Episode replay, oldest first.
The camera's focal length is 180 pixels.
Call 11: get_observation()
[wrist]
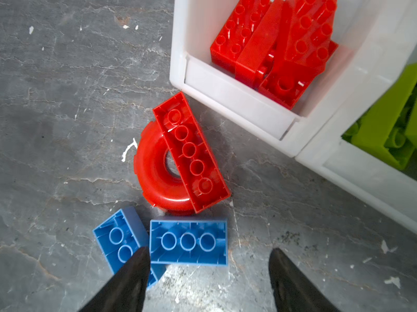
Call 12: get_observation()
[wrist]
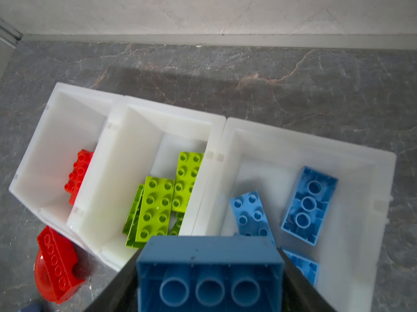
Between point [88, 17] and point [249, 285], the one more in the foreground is point [249, 285].
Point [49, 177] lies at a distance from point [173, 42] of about 27.3 centimetres.
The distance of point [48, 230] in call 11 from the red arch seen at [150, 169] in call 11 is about 13.1 centimetres.
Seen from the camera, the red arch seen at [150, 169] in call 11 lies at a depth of 16.3 centimetres.
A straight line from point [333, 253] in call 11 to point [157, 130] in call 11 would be 18.4 centimetres long.
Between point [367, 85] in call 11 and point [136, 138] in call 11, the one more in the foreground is point [367, 85] in call 11.
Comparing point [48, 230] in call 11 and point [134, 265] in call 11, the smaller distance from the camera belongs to point [134, 265] in call 11.
